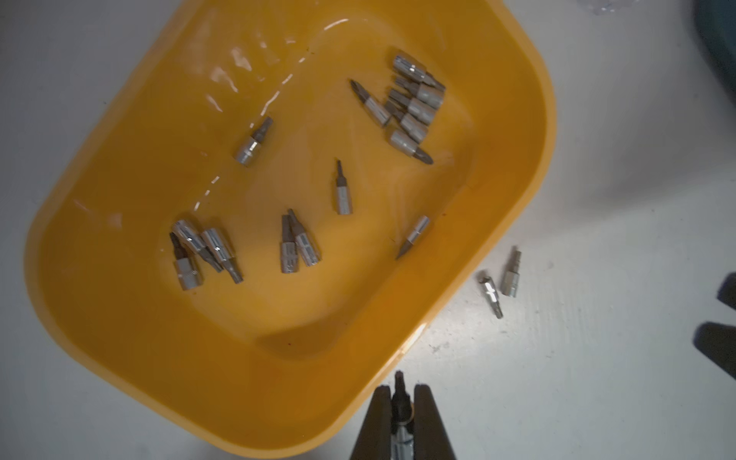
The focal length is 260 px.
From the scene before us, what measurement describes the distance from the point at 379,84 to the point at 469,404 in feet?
0.82

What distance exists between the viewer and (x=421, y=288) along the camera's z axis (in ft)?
0.52

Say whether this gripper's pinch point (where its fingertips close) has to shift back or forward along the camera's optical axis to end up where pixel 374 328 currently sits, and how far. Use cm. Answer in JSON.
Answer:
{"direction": "forward", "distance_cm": 7.4}

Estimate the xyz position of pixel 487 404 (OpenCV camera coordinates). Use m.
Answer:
(0.092, 0.133, 0.222)

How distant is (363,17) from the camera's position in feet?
0.56

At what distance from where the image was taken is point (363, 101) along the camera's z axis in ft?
0.57

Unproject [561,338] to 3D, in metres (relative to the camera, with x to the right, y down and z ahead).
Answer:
(0.154, 0.079, 0.220)

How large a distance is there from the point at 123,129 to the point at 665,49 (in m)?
0.36

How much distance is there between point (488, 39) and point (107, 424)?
0.36m

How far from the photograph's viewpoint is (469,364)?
0.21m

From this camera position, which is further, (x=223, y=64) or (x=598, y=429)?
(x=598, y=429)

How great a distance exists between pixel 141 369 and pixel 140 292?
0.05 metres

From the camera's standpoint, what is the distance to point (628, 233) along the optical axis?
8.42 inches

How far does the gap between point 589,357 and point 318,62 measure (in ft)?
1.02

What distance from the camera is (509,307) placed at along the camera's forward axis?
0.21m

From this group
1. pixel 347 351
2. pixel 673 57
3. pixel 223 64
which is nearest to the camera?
pixel 223 64

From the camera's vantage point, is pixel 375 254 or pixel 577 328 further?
pixel 577 328

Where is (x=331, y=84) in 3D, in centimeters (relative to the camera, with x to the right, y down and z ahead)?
(-3.3, -9.9, 17.7)

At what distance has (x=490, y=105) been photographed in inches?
6.57

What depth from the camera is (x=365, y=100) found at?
0.17m

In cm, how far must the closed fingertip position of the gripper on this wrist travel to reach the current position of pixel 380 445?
3.3

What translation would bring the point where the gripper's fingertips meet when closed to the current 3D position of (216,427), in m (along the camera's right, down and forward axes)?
(-0.088, 0.043, 0.042)

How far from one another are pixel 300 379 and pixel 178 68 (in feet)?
0.60

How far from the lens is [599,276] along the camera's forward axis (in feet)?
0.71

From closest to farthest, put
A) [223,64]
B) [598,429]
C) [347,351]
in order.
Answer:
[223,64], [347,351], [598,429]

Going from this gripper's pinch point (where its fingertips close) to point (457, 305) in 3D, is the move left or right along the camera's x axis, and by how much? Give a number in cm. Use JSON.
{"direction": "right", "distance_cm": 6.2}

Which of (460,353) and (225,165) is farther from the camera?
(460,353)
